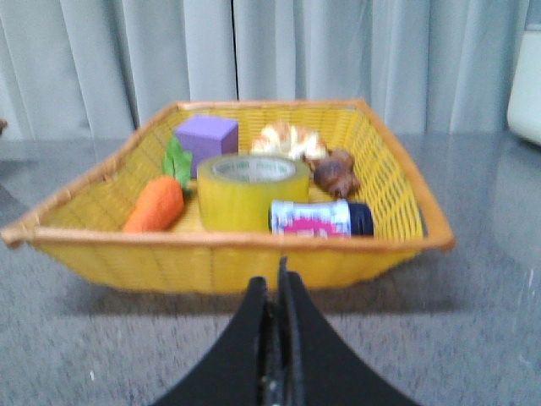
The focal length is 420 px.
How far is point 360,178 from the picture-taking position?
18.57 inches

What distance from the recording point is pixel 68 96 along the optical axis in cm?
76.9

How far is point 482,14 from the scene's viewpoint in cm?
66.3

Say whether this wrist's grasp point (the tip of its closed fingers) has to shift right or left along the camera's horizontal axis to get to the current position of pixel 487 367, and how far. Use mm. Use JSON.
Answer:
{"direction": "right", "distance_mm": 123}

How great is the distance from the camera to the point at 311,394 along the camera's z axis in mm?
63

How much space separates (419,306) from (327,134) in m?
0.354

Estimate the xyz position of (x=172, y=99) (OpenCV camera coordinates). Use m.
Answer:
(-0.175, -0.173, 0.769)

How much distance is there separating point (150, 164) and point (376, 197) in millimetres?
262

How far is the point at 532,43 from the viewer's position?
59.0cm

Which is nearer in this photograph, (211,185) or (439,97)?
(211,185)

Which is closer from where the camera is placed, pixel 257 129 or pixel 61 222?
pixel 61 222

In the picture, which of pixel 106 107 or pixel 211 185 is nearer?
pixel 211 185

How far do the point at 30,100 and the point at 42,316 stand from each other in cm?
60.7

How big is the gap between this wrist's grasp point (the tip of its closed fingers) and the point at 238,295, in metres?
0.206

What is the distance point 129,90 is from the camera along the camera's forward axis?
775 millimetres

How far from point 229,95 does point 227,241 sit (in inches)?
21.02

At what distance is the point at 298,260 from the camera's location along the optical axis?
274mm

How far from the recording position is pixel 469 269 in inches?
13.17

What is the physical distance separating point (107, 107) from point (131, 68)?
87 millimetres

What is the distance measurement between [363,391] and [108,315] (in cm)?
27.3

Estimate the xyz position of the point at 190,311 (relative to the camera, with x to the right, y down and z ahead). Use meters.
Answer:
(-0.055, 0.085, 0.299)

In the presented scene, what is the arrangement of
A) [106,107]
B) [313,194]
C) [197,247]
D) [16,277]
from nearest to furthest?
[197,247]
[16,277]
[313,194]
[106,107]

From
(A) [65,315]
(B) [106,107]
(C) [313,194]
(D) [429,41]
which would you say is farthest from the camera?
(B) [106,107]

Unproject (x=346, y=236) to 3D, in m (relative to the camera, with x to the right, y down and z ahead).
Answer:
(0.058, 0.032, 0.306)

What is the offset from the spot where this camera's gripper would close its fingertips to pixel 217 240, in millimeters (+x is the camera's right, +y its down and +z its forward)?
(-34, -2, 143)

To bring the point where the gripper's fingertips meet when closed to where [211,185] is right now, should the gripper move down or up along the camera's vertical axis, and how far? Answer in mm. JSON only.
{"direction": "up", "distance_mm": 39}

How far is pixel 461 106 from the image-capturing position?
0.724 m
